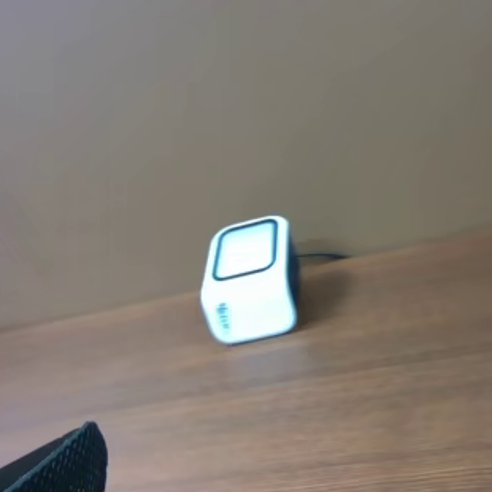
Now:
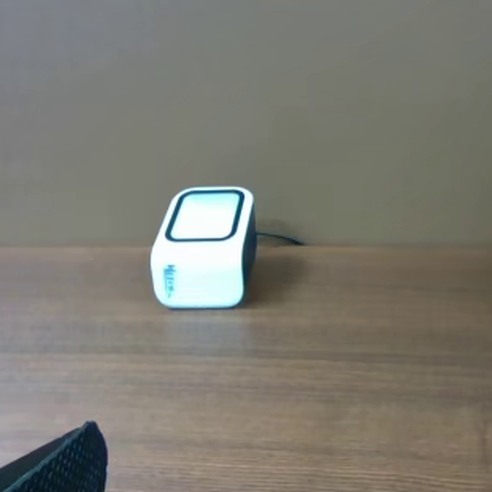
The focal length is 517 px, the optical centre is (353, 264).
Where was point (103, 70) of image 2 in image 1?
[127, 135]
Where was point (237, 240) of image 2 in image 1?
[279, 266]
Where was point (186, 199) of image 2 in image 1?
[225, 237]
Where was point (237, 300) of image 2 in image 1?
[290, 325]
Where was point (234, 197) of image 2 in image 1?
[269, 226]
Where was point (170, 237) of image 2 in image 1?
[216, 277]
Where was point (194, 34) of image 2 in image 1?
[200, 81]
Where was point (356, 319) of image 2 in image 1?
[409, 320]
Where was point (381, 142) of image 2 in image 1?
[399, 140]
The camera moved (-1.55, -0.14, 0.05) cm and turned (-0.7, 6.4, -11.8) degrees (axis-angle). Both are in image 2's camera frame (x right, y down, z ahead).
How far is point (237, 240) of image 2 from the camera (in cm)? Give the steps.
Match in image 1: (279, 266)
Lens distortion: small
Without the rotation = (279, 266) rotated by (0.7, -6.4, 11.8) degrees = (221, 238)
Disparity in x = 221 - 237 = -16 px
Pixels from centre = 221 - 353 = -132 px
Depth = (focal length * move right - pixels from centre * move ahead) / disparity = (517 * (-1.55) - (-132) * 0.05) / (-16) = (-801.35 - (-6.6)) / (-16) = -794.75 / (-16) = 49.7 cm
